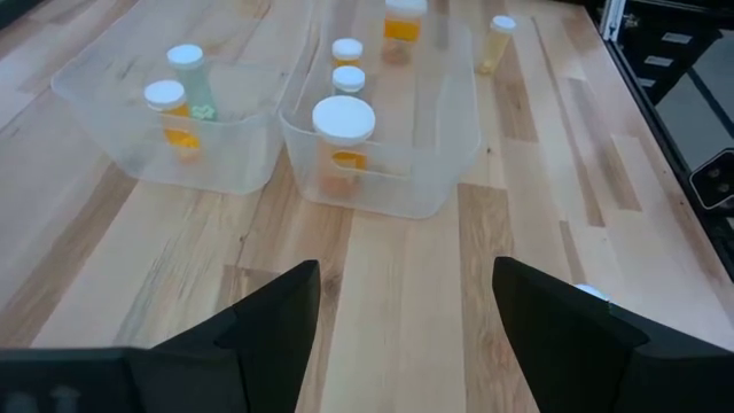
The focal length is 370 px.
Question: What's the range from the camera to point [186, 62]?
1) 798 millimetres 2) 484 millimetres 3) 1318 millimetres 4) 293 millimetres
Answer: 4)

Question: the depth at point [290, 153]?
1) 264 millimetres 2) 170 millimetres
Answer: 1)

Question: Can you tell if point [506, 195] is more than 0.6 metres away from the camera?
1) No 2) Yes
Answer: 1)

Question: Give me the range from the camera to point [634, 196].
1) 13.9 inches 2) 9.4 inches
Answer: 1)

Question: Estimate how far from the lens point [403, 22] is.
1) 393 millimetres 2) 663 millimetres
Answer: 1)

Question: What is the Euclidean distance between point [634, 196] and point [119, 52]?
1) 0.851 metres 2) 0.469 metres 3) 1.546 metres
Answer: 2)

